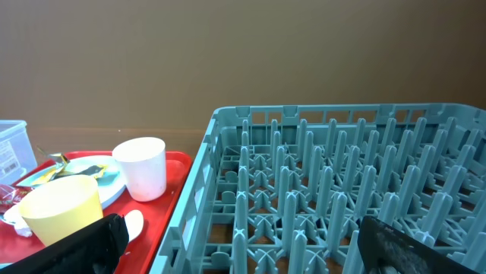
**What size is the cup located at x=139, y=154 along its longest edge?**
About 9.8 centimetres, I think.

